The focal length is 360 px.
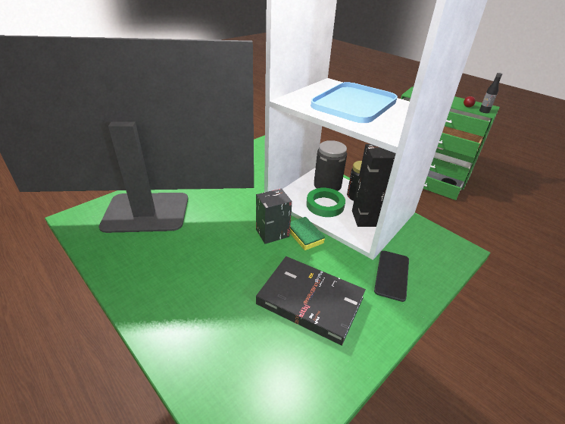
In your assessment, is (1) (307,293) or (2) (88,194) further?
(2) (88,194)

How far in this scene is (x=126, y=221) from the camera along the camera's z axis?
0.969 metres

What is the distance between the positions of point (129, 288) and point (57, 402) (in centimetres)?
83.3

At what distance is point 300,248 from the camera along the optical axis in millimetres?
930

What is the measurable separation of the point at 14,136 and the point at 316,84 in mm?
770

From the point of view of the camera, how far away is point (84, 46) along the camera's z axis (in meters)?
0.736

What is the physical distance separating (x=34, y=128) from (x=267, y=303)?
681mm

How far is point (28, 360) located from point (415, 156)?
158.6 cm

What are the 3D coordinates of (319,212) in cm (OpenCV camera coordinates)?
(10.7, 0.2, 100.9)

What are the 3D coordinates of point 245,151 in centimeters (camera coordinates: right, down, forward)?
(-9.5, -15.7, 92.1)

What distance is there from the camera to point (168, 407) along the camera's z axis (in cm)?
61.3

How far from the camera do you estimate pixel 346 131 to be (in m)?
0.781

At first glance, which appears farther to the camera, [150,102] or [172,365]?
[150,102]

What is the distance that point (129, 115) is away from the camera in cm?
83.5

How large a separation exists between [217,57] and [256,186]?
1.497 ft

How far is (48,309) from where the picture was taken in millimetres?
1578

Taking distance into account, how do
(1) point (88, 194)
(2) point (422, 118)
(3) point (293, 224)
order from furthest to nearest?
(1) point (88, 194)
(3) point (293, 224)
(2) point (422, 118)

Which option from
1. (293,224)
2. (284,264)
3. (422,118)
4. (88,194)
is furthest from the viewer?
(88,194)

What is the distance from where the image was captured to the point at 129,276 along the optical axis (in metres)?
0.833

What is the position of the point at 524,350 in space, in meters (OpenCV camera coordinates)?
(1.030, 0.586, 1.519)

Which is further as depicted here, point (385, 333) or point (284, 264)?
point (284, 264)

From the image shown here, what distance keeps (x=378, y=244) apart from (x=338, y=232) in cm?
12.1

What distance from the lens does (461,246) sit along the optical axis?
3.158ft
